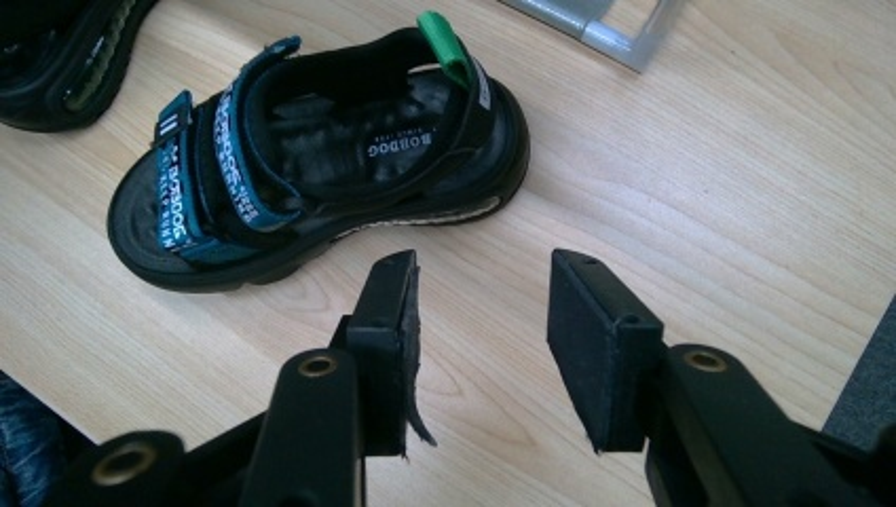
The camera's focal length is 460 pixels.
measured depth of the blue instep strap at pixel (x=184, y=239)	0.168 m
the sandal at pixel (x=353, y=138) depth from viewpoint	0.206 m
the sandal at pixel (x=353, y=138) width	0.084 m
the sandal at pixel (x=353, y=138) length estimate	0.182 m
